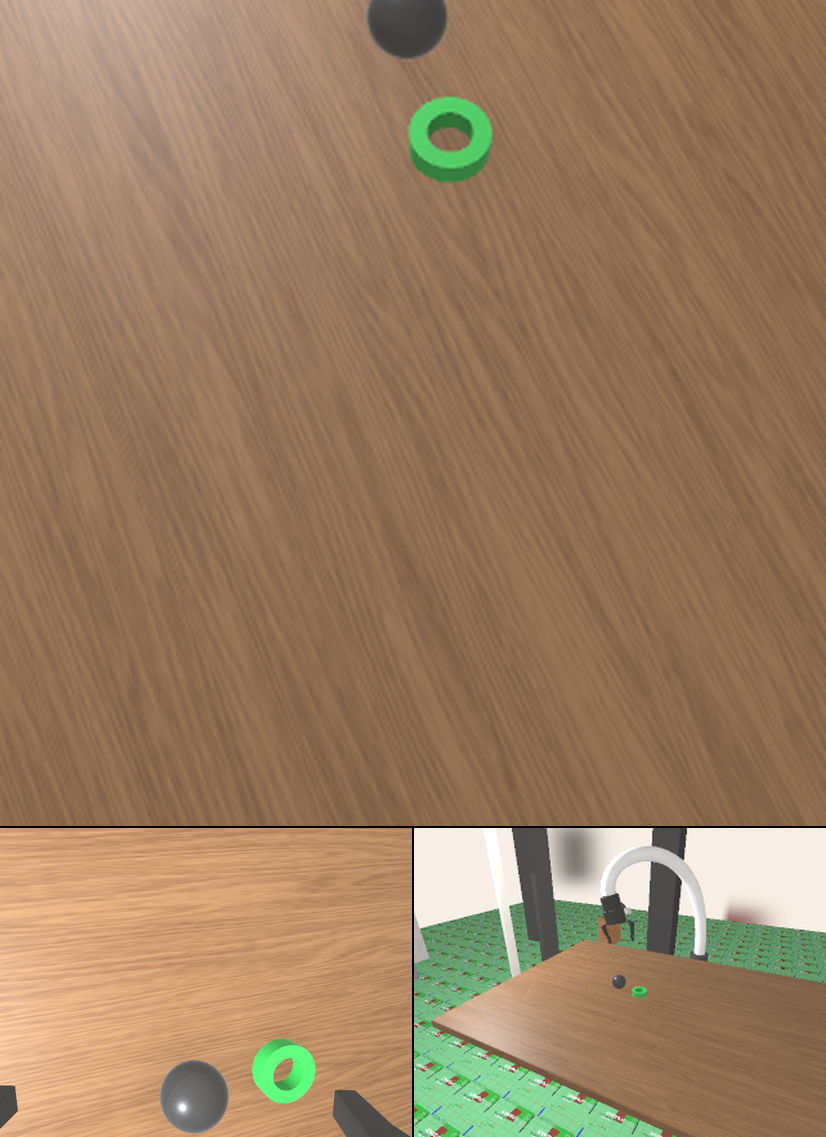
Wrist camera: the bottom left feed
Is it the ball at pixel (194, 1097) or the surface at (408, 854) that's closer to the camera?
ball at pixel (194, 1097)
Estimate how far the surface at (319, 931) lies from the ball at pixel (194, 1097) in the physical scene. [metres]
0.19
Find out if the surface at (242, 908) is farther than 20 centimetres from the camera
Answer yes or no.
yes
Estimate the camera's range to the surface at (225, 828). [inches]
10
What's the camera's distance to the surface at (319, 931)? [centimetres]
30
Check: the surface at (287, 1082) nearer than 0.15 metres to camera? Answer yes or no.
no
